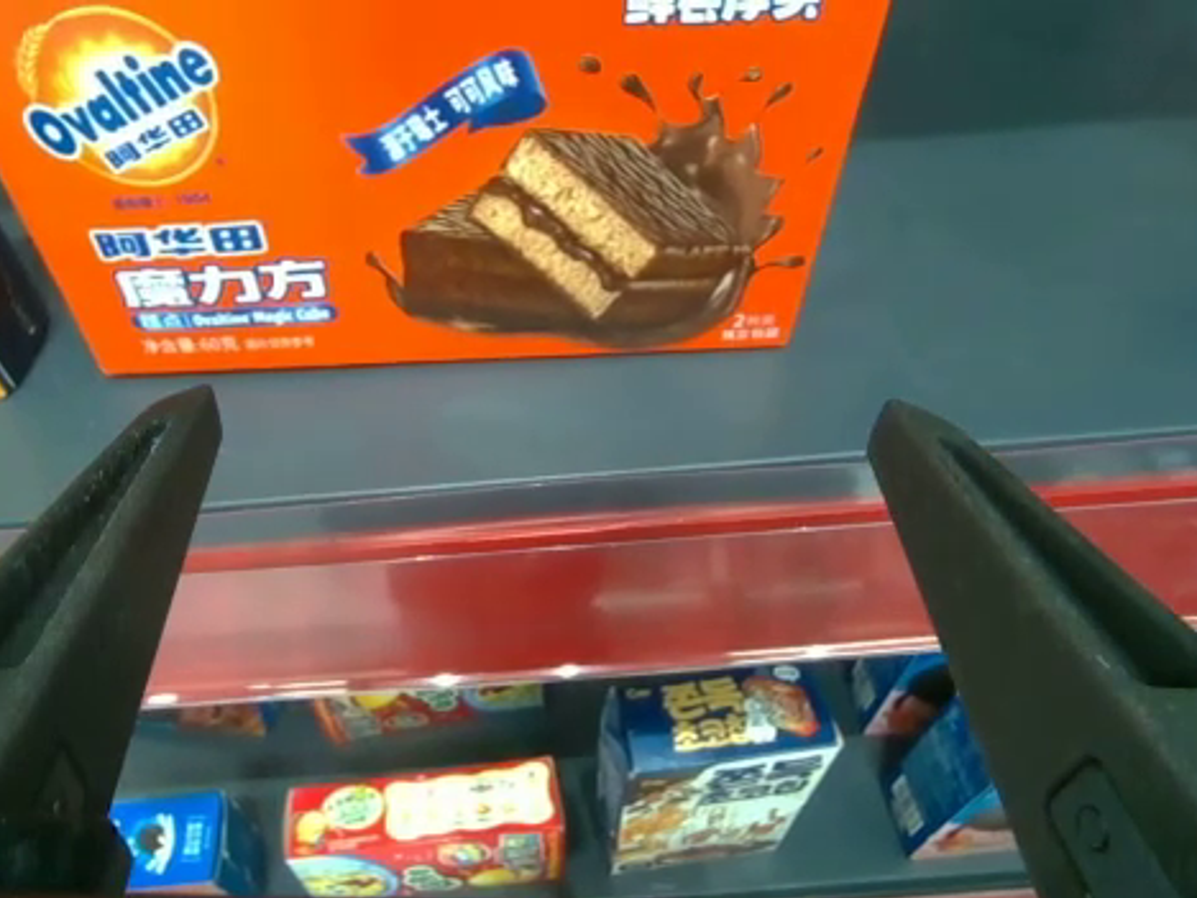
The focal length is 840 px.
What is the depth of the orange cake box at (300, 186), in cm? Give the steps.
Physical span: about 16.5 cm
Endpoints: (6, 186), (835, 186)
Apparent span = 835 - 6 = 829 px
Depth = focal length * physical span / apparent span = 840 * 16.5 / 829 = 16.7 cm
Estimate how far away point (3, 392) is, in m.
0.20
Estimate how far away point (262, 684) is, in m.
0.18
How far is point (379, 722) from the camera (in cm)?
50.7
